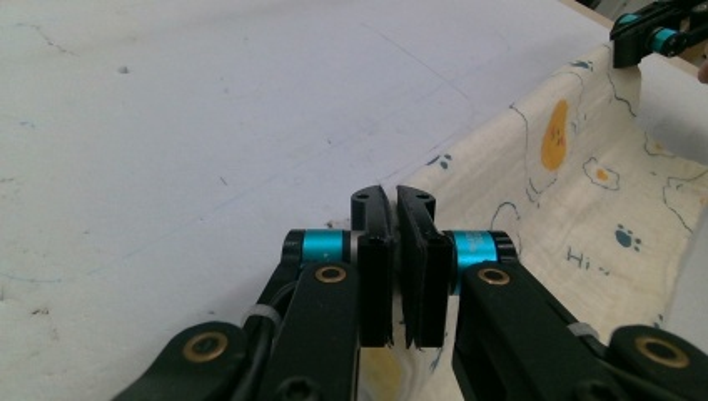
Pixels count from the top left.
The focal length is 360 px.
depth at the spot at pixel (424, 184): 14 centimeters
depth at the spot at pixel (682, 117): 35 centimeters
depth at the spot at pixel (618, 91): 27 centimeters
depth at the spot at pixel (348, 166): 21 centimeters
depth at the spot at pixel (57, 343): 12 centimeters
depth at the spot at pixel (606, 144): 27 centimeters
